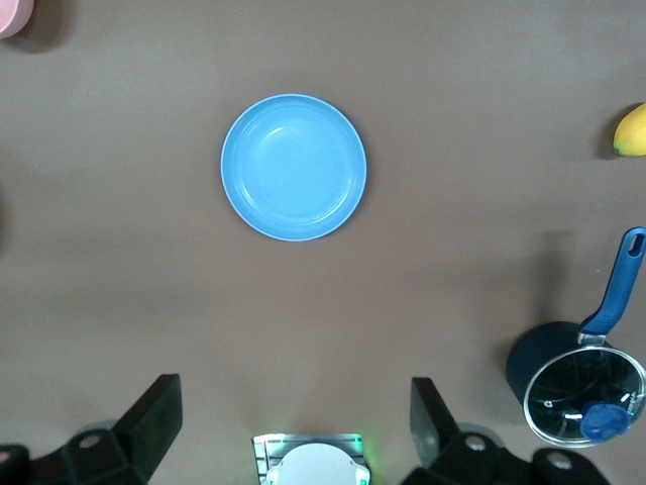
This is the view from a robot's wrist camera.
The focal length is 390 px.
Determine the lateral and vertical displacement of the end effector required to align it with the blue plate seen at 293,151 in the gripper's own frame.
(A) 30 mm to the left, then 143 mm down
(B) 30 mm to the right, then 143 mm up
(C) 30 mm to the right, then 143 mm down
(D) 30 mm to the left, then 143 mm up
D
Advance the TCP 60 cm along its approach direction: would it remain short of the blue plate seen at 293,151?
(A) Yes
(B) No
B
